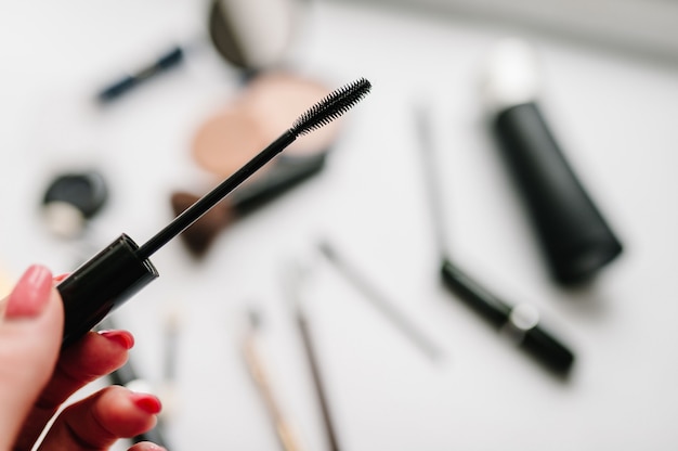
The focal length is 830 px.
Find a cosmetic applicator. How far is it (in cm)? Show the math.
Location: (134, 258)
Edges: (65, 317), (364, 78)
Size in pixels = √((364 - 65)² + (317 - 78)²) = 383 px
True size ≈ 9.2 cm
Distance from the camera = focal length × true size / size in pixels = 830 × 9.2 / 383 = 19.9 cm
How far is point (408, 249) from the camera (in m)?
0.30
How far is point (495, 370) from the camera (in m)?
0.28
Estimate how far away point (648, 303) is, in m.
0.29
